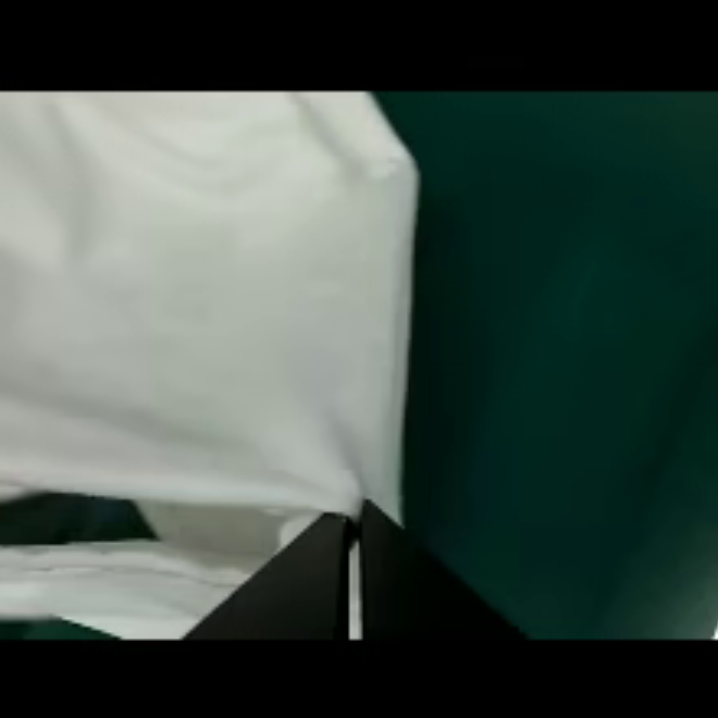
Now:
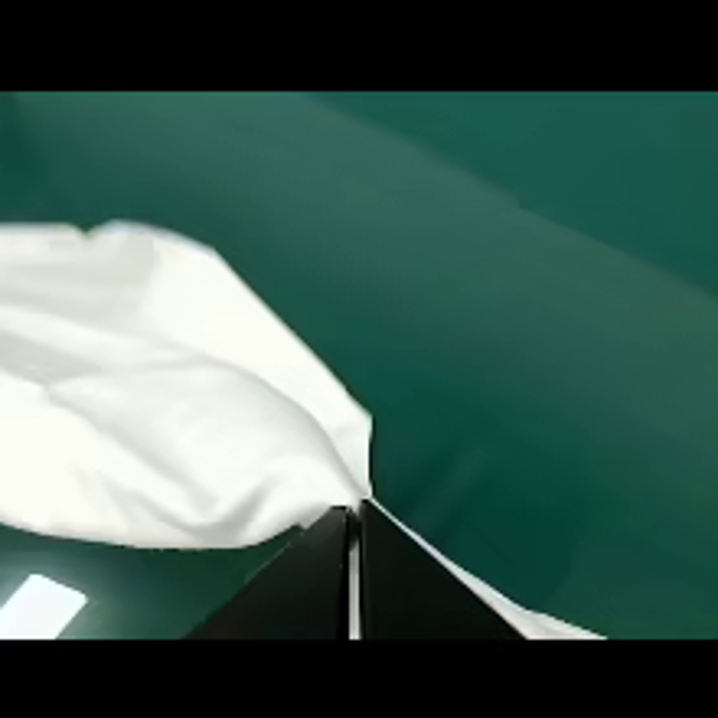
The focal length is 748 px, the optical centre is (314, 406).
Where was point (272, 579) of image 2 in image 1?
on the gripper
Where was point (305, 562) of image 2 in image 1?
on the gripper
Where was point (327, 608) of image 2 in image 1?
on the gripper
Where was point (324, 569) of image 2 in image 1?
on the gripper
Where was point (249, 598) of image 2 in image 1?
on the gripper
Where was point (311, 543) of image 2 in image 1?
on the gripper
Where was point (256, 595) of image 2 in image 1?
on the gripper
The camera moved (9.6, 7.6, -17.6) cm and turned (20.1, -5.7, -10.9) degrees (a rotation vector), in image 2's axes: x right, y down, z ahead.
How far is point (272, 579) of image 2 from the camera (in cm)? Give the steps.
Match in image 1: it moves with the camera, so can't triangulate
Depth ≈ 12.4 cm
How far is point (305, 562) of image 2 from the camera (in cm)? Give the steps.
Match in image 1: it moves with the camera, so can't triangulate
Depth ≈ 13.0 cm
